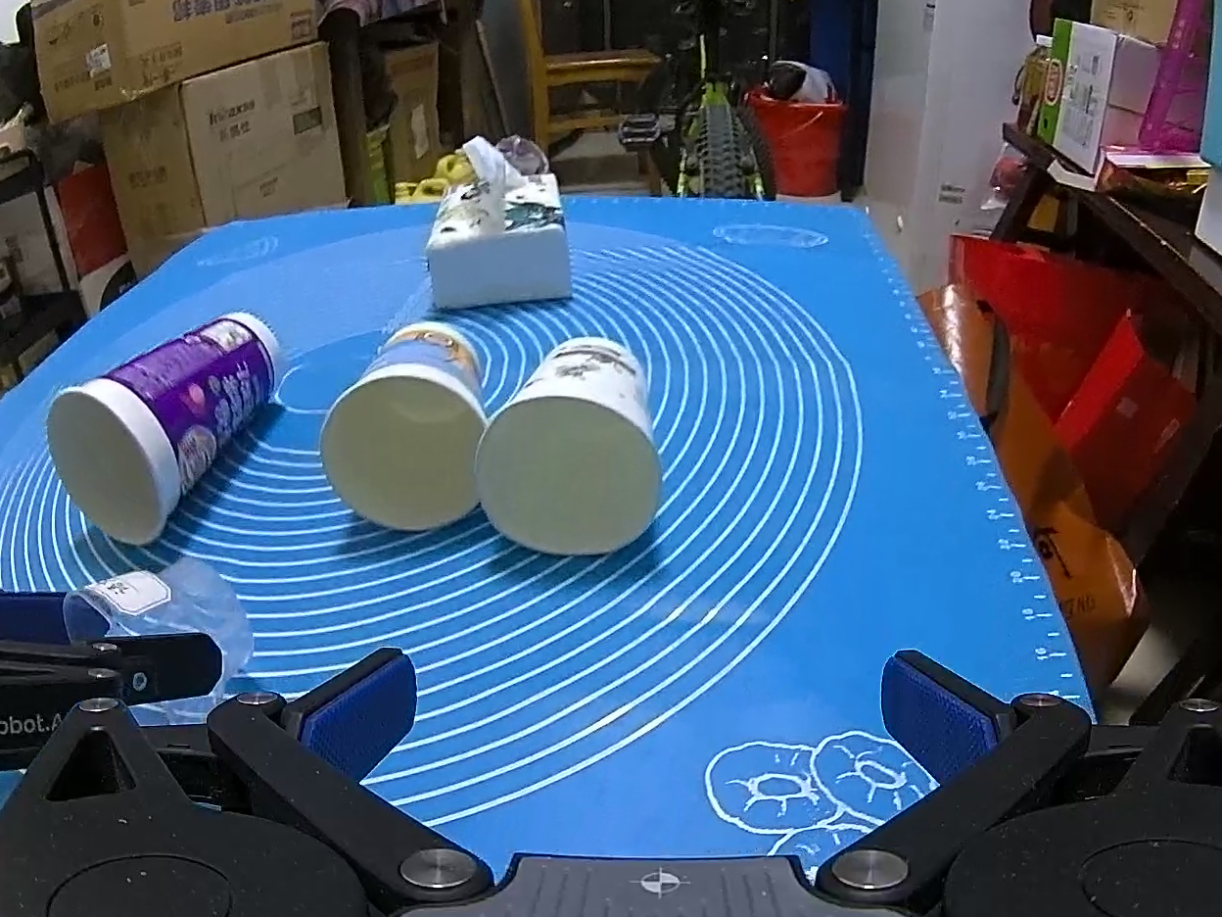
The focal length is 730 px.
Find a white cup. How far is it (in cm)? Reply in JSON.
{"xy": [566, 459], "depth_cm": 25.6}
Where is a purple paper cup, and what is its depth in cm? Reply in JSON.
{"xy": [131, 438], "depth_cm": 24.5}
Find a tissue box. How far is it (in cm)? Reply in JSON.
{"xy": [479, 265], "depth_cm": 43.7}
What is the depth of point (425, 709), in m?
0.223
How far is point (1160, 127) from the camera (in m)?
0.657
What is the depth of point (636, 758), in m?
0.210
